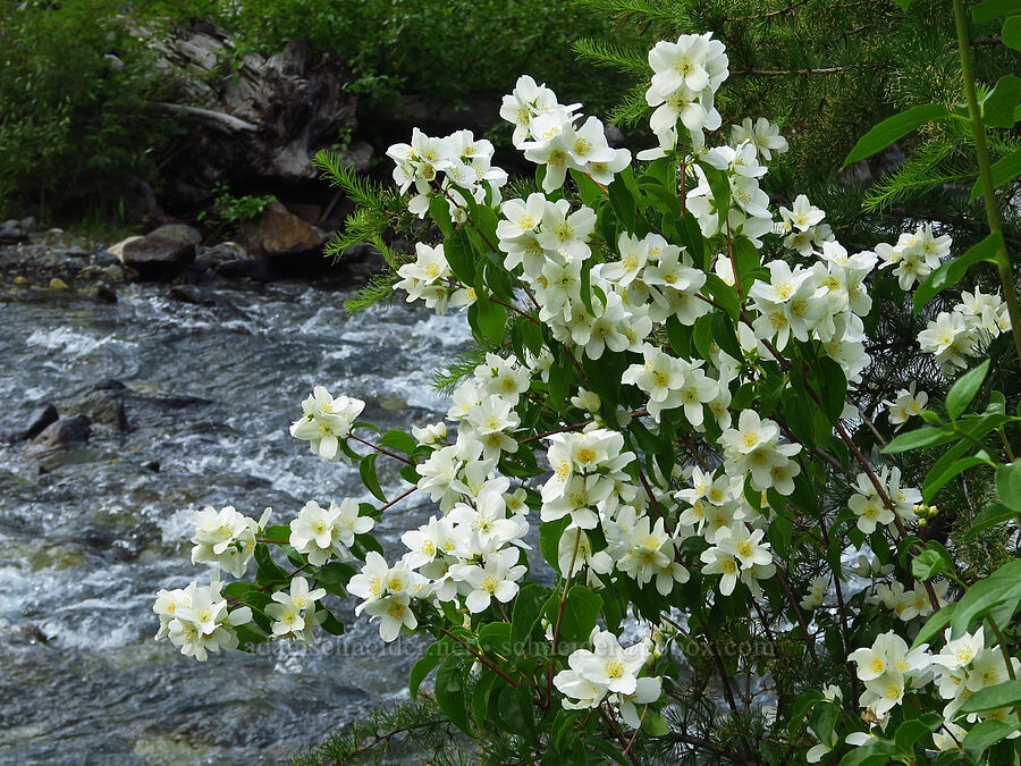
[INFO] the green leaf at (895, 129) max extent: 58 mm
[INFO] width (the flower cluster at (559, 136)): 58 mm
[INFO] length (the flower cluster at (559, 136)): 87 mm
